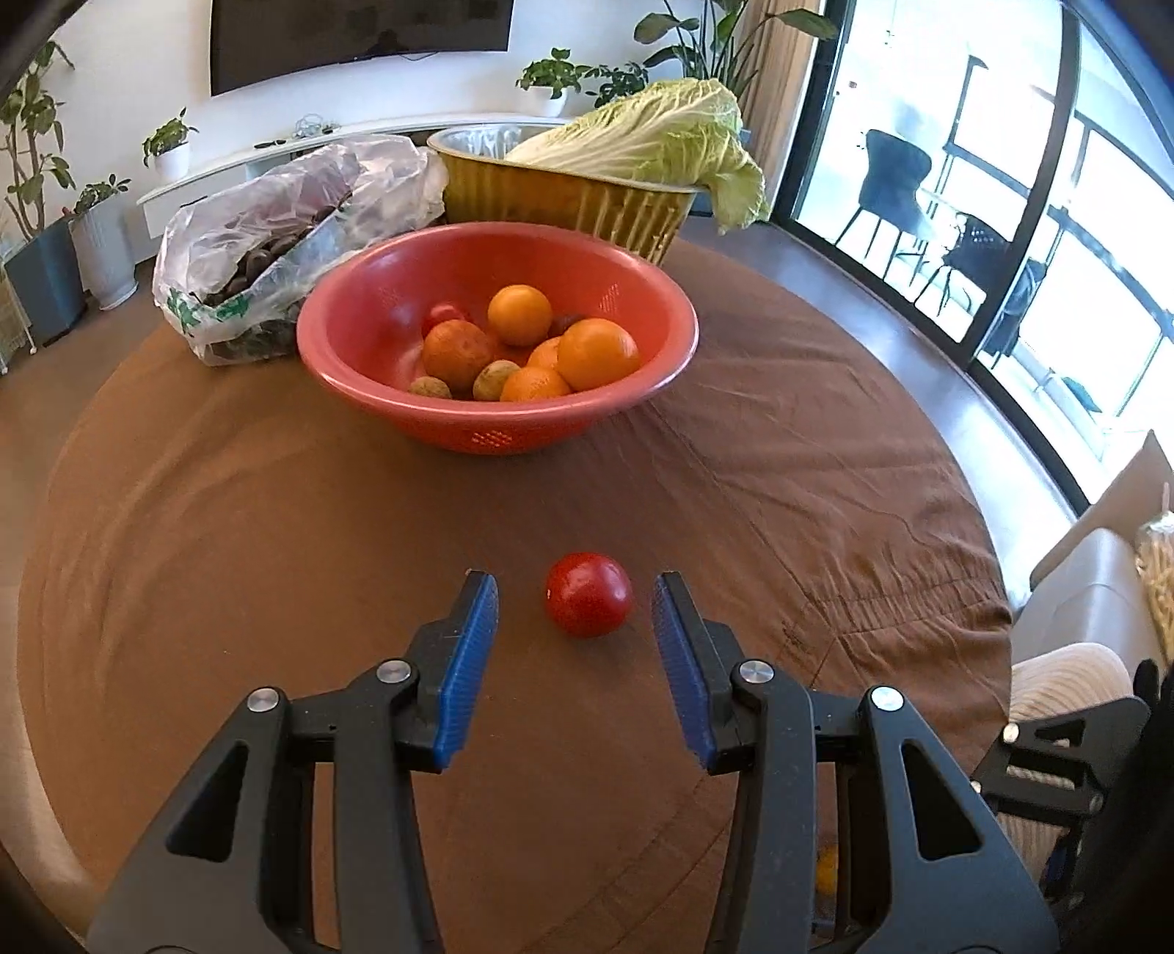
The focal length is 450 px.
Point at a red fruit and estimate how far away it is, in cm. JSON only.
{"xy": [588, 588], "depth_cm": 14.7}
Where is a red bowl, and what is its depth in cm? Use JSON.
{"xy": [360, 343], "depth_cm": 21.0}
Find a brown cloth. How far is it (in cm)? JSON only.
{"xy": [238, 531], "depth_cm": 16.3}
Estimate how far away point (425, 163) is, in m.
0.243
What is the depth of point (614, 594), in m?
0.149
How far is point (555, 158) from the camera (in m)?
0.278
